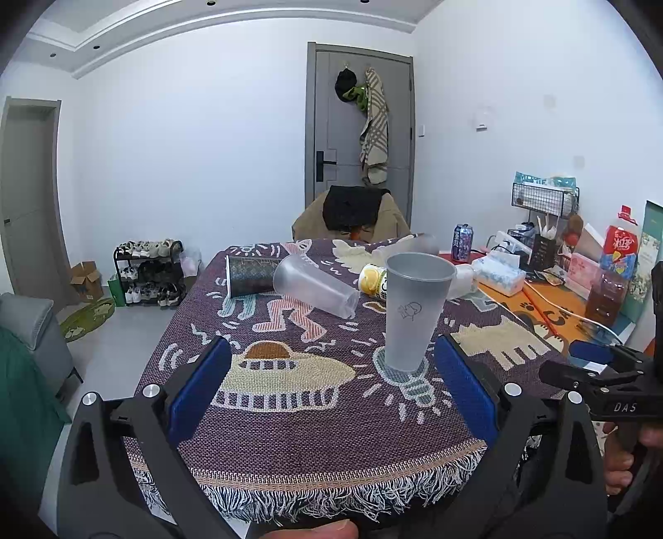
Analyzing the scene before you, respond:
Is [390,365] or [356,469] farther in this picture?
[390,365]

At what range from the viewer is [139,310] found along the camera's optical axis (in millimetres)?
1672

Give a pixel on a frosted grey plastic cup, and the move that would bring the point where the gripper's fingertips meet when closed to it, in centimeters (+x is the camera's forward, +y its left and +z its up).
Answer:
(412, 309), offset (13.6, -8.9, -1.3)

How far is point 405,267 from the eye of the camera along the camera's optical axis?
31.3 cm

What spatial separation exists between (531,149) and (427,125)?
1019 mm

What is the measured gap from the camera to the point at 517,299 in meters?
0.51

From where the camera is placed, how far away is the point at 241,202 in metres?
1.83

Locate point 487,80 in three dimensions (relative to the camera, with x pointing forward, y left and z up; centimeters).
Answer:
(90.8, -84.5, 100.2)

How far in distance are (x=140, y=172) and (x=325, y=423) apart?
2.23m

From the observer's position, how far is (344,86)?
158.1cm

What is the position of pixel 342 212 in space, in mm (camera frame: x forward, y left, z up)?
(1236, -53, 263)

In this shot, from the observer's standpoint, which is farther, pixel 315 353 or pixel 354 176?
pixel 354 176

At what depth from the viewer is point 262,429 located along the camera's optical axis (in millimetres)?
229

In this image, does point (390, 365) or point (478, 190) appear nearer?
point (390, 365)

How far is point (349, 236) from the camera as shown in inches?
49.72

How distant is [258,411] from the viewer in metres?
0.25

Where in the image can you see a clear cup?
(315, 286)

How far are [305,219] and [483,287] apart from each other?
0.94 m

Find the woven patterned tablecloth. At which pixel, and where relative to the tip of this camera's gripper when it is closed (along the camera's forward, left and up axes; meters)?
(290,423), offset (0.109, 0.045, -0.139)

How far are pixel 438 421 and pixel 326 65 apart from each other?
2167 mm

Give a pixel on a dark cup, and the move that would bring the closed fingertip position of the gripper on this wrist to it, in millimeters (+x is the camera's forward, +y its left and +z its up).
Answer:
[251,276], offset (355, 158, 14)
